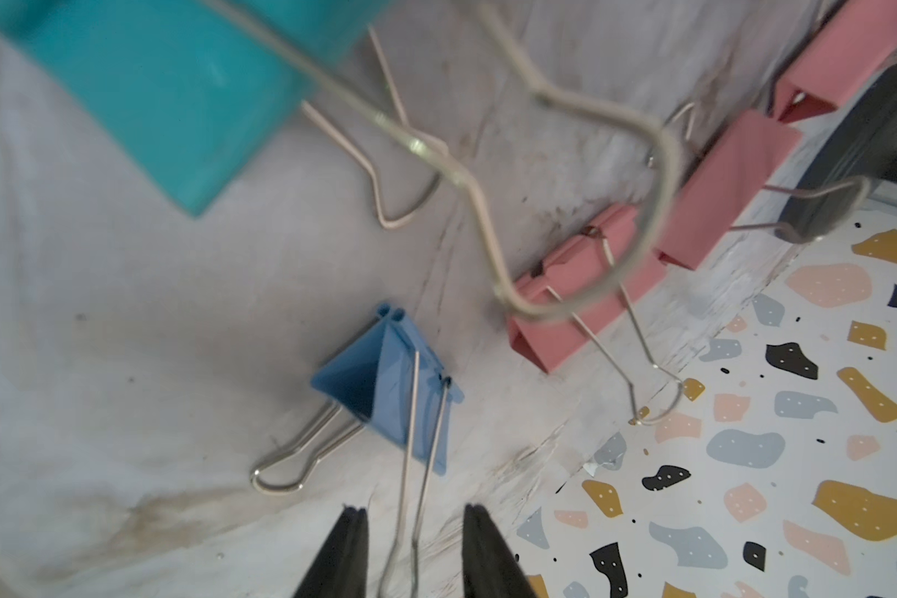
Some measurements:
What's the move from fingertips to the blue clip near 387,385, per gripper axis? I need it in centimeters. A rough figure will do. Format: JSON Positive means right and up and forward.
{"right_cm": -1, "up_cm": 4, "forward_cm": 1}
